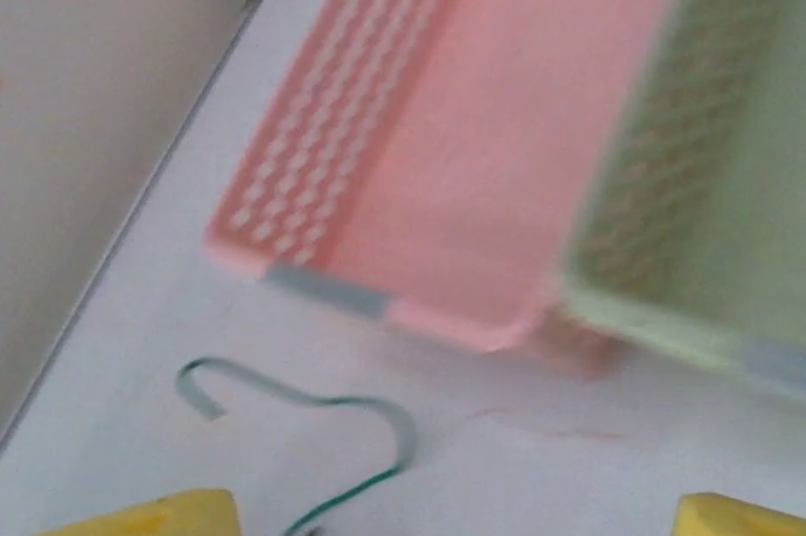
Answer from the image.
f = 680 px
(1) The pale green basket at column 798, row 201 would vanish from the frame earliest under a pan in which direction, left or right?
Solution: left
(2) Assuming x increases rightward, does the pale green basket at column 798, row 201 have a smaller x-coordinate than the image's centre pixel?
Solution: no
